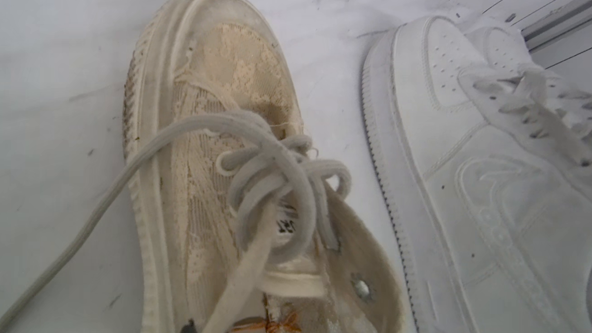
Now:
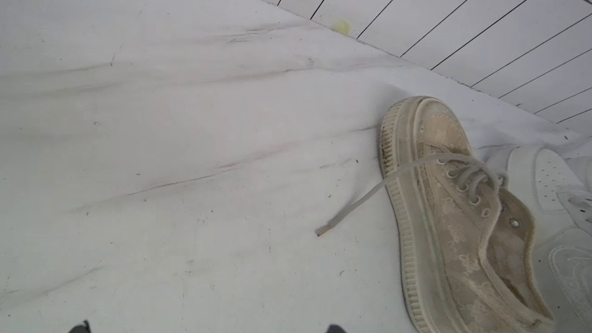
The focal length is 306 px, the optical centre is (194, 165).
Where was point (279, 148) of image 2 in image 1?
out of view
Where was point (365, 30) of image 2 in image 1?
out of view
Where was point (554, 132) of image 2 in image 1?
[444, 10]
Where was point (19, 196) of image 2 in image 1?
out of view
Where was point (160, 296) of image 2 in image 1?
out of view
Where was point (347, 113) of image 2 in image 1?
out of view
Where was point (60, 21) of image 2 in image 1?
out of view
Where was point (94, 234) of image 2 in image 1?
out of view
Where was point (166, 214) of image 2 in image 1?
out of view
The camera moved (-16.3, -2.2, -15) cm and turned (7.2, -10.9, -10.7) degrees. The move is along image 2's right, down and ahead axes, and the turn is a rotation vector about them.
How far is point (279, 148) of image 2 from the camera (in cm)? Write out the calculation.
In image 1: out of view, so can't triangulate
Estimated depth ≈ 31.8 cm
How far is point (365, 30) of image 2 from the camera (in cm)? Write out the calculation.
In image 1: out of view, so can't triangulate
Estimated depth ≈ 43.1 cm
